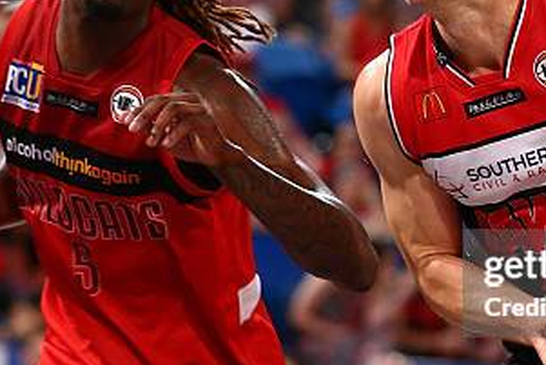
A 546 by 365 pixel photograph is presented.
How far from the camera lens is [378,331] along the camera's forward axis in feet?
63.2

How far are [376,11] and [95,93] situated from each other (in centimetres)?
1519

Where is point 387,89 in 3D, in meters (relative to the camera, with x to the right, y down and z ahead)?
(0.28, -0.23, 9.34)

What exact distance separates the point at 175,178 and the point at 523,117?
2.86ft

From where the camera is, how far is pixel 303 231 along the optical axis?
328 inches

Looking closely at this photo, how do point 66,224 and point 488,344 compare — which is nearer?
point 66,224

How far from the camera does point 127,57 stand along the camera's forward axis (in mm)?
9033

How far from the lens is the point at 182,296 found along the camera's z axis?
9088 mm

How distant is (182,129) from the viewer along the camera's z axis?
25.3 feet

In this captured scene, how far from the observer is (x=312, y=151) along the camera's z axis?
881 inches

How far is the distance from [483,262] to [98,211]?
3.44ft

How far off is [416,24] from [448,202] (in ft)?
1.59

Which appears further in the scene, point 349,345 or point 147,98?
point 349,345

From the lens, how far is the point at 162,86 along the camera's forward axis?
891 centimetres

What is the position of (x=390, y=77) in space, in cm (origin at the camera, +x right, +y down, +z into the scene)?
(29, -26, 938)

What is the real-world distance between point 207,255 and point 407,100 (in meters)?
0.67

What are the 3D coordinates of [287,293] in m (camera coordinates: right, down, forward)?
(0.08, 0.60, 20.37)

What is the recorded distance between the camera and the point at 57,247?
9.18 meters

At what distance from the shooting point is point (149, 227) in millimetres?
8909

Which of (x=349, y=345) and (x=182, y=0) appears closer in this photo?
(x=182, y=0)

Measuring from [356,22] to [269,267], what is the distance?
4.04 metres
